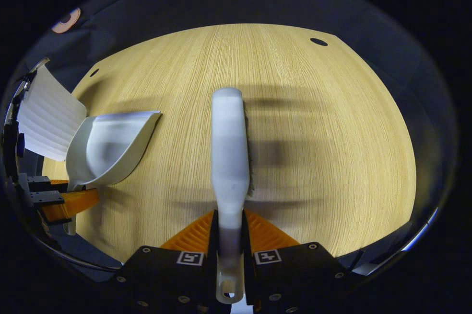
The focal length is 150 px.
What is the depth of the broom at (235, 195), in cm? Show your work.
Real size: about 2.5 cm
Edge pixels: (215, 196), (246, 195)
Size in the image = sqrt((246 - 215)^2 + (196 - 195)^2) = 31 px
Distance from the camera = focal length * real size / size in the image = 150 * 2.5 / 31 = 12.1 cm
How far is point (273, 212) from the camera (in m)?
0.15
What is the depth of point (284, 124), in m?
0.18
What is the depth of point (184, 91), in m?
0.23
